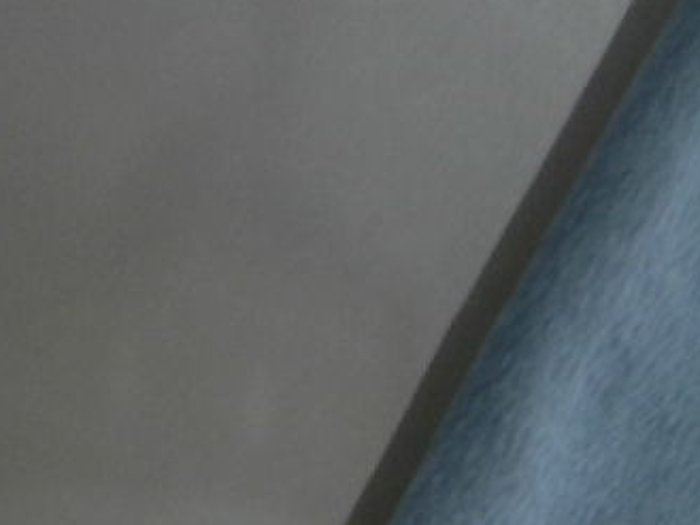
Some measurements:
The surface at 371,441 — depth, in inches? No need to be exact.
About 7 inches
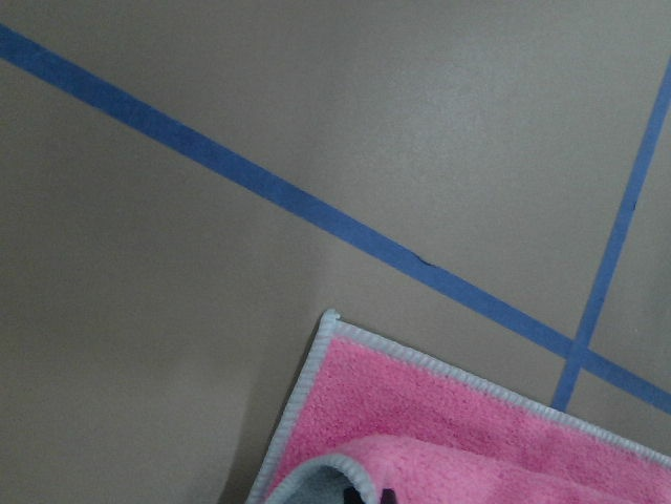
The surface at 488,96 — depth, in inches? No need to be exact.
About 9 inches
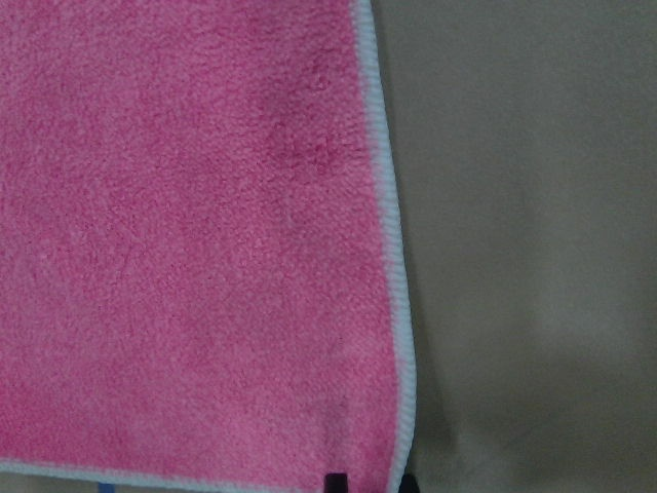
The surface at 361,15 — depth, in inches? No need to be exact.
About 6 inches
